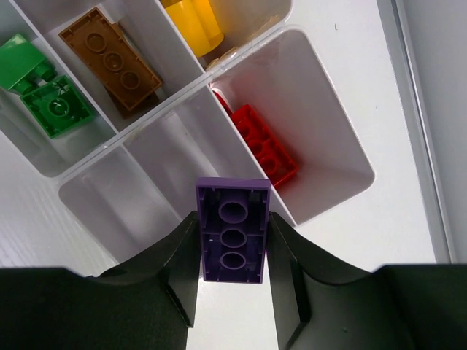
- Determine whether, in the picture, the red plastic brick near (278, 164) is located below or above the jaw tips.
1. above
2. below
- 1.
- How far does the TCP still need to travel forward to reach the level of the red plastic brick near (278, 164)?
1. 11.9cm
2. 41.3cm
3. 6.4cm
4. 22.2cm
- 3.
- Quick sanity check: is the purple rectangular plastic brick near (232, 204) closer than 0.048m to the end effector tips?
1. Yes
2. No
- 1.
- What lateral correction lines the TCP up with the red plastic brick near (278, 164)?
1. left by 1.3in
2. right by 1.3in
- 2.
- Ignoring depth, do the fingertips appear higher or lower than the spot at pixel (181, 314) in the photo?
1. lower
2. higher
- 2.
